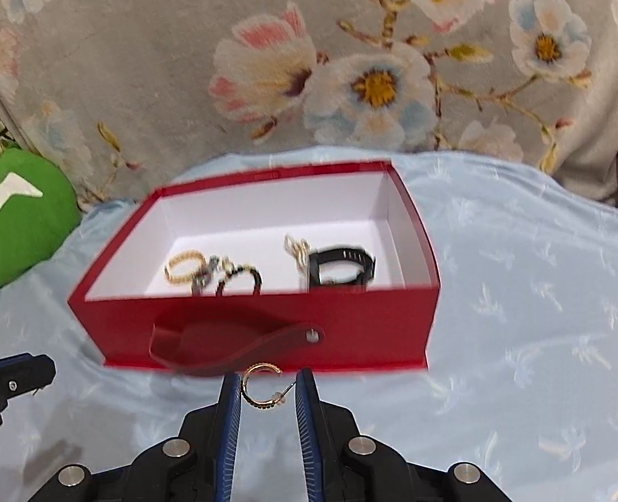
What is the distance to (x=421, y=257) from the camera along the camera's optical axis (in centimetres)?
29.2

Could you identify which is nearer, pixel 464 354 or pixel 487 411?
pixel 487 411

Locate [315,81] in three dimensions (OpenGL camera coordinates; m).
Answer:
(0.016, 0.265, -0.495)

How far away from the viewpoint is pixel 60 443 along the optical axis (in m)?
0.225

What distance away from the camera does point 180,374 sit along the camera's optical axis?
0.964 feet

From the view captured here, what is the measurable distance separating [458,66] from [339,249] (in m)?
0.361

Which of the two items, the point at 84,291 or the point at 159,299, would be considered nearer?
the point at 159,299

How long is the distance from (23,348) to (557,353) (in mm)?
640

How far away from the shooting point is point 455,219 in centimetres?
45.3

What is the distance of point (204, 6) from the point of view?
394mm

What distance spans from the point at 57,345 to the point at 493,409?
48.1 cm

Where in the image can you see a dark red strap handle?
(228, 348)

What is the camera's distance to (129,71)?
462mm

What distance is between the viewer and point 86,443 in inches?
9.00

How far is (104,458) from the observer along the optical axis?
0.217m

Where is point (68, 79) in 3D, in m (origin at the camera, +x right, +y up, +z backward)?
(-0.408, 0.327, -0.453)

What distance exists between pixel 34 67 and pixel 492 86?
2.584 feet
